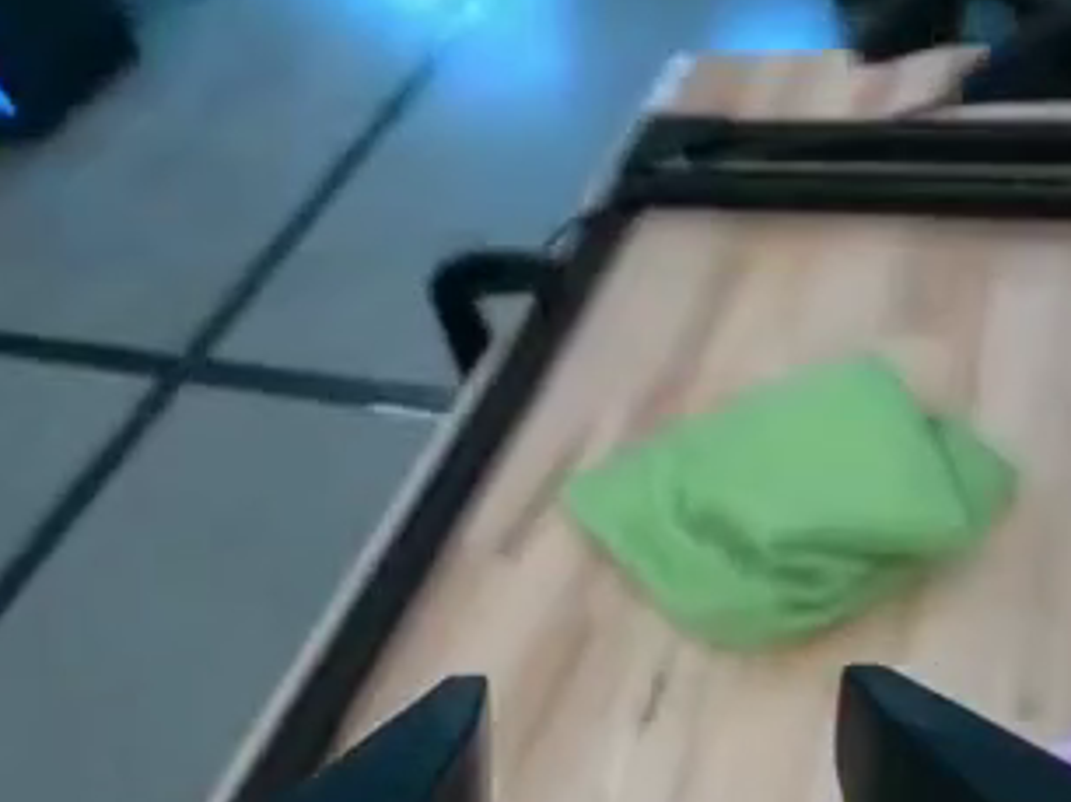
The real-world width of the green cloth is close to 170 mm.
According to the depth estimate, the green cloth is 508 mm from the camera.
